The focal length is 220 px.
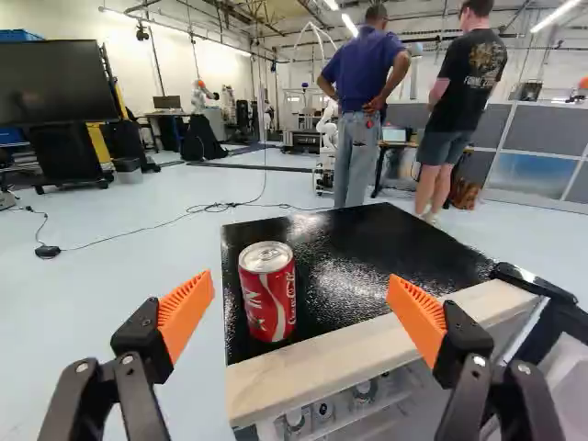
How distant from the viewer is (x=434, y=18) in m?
5.88

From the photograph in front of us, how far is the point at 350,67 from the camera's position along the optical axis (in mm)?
1727

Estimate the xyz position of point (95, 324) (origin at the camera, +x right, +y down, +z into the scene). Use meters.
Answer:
(-1.154, 0.520, 1.186)

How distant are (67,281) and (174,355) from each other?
209.1cm

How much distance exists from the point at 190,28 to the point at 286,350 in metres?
8.16

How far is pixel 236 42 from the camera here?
6.87 m

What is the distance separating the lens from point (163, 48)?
5.46m

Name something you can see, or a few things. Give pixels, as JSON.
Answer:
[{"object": "red drink can", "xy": [268, 292]}]

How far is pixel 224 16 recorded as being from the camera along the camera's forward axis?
6.32 metres

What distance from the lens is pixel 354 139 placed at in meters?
1.88

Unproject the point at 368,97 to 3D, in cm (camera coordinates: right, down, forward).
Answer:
(52.0, -106.6, 176.1)

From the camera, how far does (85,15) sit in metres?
4.12

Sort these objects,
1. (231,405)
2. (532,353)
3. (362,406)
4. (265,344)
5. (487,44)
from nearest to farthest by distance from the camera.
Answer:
(231,405) < (265,344) < (532,353) < (362,406) < (487,44)

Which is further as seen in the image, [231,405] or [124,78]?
[124,78]

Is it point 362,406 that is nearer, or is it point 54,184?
point 362,406

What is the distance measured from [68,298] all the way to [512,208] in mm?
4525

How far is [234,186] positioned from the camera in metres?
3.52

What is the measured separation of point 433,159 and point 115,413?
8.544 feet
